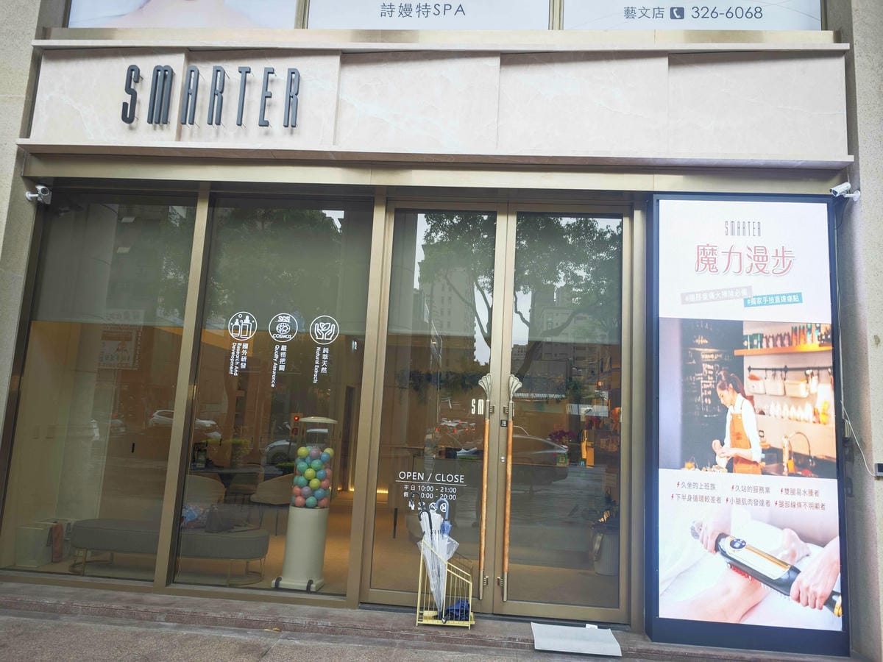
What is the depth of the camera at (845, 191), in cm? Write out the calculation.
Opposite edges: (830, 189), (860, 196)
Actual size ≈ 21.0 cm
Size in the image = √((860 - 830)² + (196 - 189)²) = 31 px
Focal length ≈ 590 px
Distance from the camera = focal length · actual size / size in the image = 590 · 21.0 / 31 = 399.7 cm
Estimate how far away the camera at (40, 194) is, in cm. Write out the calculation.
Opposite edges: (25, 195), (52, 195)
Actual size ≈ 21.0 cm
Size in the image = 52 - 25 = 27 px
Distance from the camera = focal length · actual size / size in the image = 590 · 21.0 / 27 = 458.9 cm
